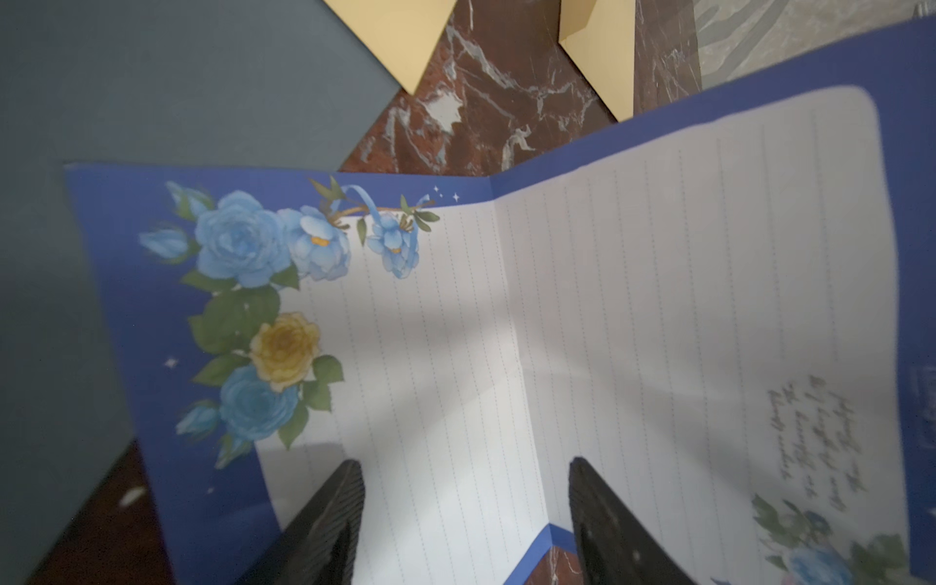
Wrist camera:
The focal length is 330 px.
### What movement along the gripper's own three axes takes its tips to the bigger yellow envelope @ 398,27? No need to be exact.
The end effector reaches the bigger yellow envelope @ 398,27 with its fingertips after moving 2 centimeters left, 11 centimeters up and 8 centimeters forward.

